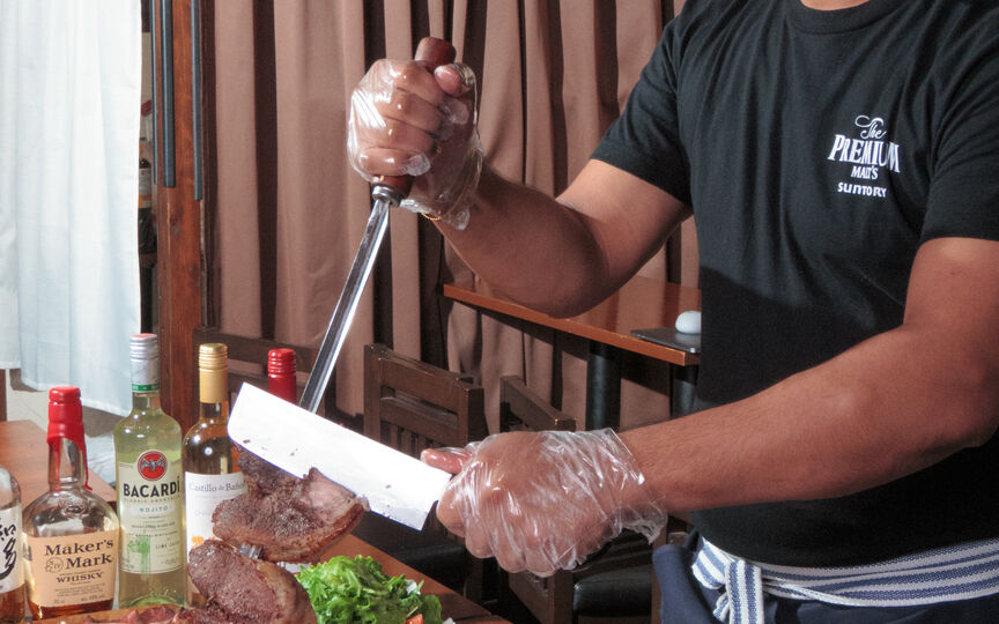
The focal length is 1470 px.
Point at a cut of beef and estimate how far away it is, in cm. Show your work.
Position in the image: (287, 513)
Endpoints: (215, 509), (360, 518)
Size in the image = sqrt((360 - 215)^2 + (518 - 509)^2) = 145 px
True size ≈ 14.6 cm
Depth = focal length * true size / size in the image = 1470 * 14.6 / 145 = 148.0 cm
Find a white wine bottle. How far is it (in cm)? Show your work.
Position in the image: (208, 451)
Endpoints: (197, 603), (217, 342)
Size in the image = sqrt((217 - 197)^2 + (603 - 342)^2) = 262 px
True size ≈ 28.1 cm
Depth = focal length * true size / size in the image = 1470 * 28.1 / 262 = 157.7 cm
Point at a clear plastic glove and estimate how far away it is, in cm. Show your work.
Position in the image: (545, 496)
Endpoints: (441, 498), (665, 512)
Size in the image = sqrt((665 - 441)^2 + (512 - 498)^2) = 224 px
True size ≈ 20.1 cm
Depth = focal length * true size / size in the image = 1470 * 20.1 / 224 = 131.9 cm
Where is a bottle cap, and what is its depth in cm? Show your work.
Position in the image: (66, 417)
Endpoints: (60, 386), (84, 457)
Size in the image = sqrt((84 - 60)^2 + (457 - 386)^2) = 75 px
True size ≈ 8.0 cm
Depth = focal length * true size / size in the image = 1470 * 8.0 / 75 = 156.8 cm
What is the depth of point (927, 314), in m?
1.319
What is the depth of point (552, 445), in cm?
134.4
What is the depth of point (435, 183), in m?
1.656
